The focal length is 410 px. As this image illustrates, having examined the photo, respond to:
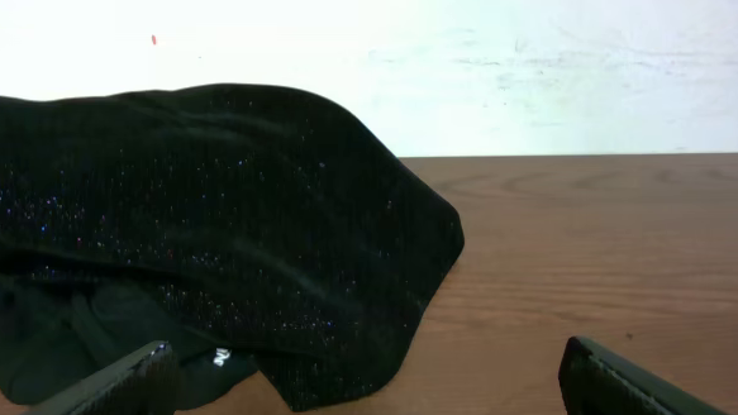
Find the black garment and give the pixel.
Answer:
(206,227)

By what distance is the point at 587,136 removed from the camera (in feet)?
2.14

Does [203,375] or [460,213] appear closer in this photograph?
[203,375]

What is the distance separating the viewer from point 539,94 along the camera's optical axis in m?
0.61

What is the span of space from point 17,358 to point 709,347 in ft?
1.64

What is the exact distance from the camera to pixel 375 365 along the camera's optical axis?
28.3cm

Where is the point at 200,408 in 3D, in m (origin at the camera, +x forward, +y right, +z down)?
(0.261, -0.109, 0.130)

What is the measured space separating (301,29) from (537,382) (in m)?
0.48

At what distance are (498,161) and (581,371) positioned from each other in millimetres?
583

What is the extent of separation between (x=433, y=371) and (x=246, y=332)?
0.442 ft

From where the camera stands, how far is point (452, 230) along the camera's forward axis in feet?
1.34

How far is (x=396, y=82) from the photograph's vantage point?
581 millimetres

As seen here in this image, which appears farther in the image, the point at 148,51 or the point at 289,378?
the point at 148,51

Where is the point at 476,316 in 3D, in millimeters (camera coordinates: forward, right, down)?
(344, 90, 92)

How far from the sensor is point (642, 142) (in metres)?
0.67

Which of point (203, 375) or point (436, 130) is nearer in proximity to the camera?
point (203, 375)

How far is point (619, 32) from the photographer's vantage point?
58.0 centimetres

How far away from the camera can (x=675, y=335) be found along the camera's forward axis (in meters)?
0.33
